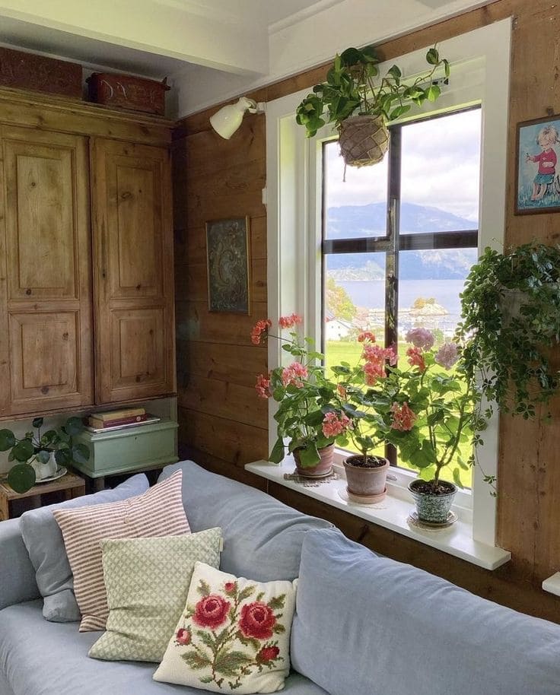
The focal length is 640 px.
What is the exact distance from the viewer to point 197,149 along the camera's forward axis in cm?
308

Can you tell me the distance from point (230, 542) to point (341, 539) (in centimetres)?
40

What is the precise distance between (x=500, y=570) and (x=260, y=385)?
1.11m

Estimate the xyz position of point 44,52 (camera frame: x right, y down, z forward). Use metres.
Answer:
(-1.03, -1.30, 2.82)

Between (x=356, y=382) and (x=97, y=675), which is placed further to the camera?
(x=356, y=382)

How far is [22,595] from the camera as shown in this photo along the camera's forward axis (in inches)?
84.1

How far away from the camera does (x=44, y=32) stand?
260cm

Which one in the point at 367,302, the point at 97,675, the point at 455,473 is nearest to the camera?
the point at 97,675

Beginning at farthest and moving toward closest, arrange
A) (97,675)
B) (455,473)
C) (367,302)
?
(367,302) → (455,473) → (97,675)

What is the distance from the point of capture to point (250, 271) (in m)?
2.79

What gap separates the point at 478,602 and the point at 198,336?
196 cm

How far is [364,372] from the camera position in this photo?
2232mm

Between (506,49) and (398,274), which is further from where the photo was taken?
(398,274)

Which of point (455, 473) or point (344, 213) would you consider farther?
point (344, 213)

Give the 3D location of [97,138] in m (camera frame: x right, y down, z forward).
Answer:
(-0.80, -0.92, 2.82)

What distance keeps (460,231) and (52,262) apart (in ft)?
5.55

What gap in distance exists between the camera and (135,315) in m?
2.99

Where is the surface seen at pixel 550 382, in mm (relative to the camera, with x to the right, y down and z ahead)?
(708, 93, 1682)

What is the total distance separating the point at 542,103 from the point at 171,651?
1798 millimetres

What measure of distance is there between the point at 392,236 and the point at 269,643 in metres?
1.42

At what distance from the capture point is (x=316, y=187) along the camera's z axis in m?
2.63

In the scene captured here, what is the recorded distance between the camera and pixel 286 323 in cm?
249

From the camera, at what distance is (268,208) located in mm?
2670
